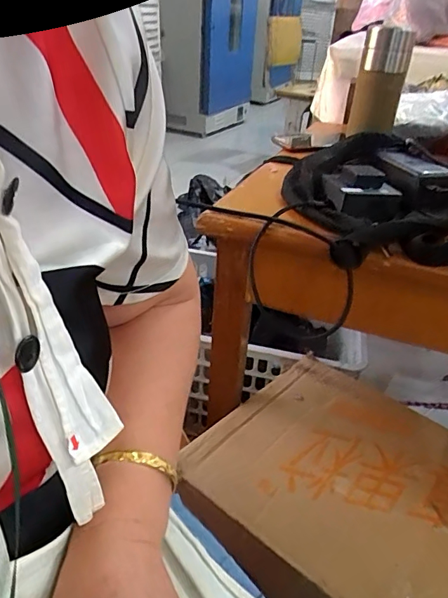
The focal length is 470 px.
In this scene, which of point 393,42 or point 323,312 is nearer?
point 323,312

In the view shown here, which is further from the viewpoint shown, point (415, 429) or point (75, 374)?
point (415, 429)

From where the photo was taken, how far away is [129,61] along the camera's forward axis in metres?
0.218

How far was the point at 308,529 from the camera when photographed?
0.523 m

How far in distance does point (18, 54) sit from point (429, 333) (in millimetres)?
463

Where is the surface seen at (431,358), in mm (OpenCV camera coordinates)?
(515, 149, 1156)

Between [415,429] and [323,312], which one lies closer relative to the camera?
[323,312]

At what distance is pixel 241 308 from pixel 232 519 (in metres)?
0.255

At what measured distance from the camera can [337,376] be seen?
748 mm

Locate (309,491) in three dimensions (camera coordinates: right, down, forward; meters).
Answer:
(0.101, 0.228, 0.554)

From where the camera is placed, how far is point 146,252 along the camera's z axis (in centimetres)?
30.2

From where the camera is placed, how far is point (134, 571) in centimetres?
25.2

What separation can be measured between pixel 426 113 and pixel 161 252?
722 mm

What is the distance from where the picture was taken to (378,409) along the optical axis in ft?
2.213

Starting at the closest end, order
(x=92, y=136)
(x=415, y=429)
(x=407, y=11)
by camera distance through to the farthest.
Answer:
1. (x=92, y=136)
2. (x=415, y=429)
3. (x=407, y=11)

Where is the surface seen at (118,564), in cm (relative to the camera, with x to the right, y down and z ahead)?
(-5.6, 14.3, 25.1)

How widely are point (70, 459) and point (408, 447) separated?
1.704 feet

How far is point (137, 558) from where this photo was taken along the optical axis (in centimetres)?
26.1

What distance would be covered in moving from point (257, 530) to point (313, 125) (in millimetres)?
894

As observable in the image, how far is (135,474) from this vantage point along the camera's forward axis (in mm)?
292

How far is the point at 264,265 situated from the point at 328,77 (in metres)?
0.659

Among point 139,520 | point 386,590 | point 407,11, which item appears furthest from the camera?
point 407,11

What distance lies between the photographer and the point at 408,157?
24.66 inches
